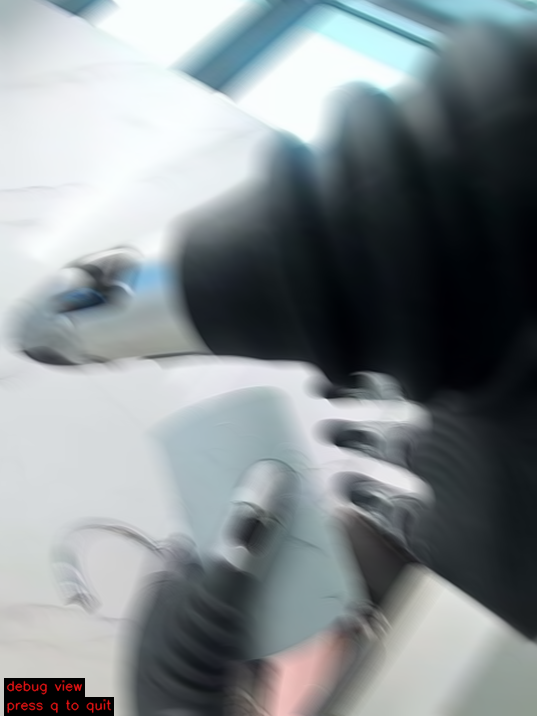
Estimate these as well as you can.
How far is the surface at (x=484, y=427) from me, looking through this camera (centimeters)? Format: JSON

{"result_cm": 6.0}

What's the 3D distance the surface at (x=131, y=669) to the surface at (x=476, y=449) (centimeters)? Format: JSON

{"result_cm": 16.6}

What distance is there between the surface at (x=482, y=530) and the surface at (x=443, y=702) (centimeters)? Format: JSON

{"result_cm": 19.3}

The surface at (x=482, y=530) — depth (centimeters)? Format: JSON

{"result_cm": 6.5}

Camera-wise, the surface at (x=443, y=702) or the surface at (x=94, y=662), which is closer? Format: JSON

{"result": "surface at (x=443, y=702)"}

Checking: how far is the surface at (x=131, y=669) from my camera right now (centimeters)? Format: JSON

{"result_cm": 14.0}

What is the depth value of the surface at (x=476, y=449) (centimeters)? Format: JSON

{"result_cm": 6.4}

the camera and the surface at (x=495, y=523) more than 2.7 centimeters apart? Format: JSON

{"result": true}

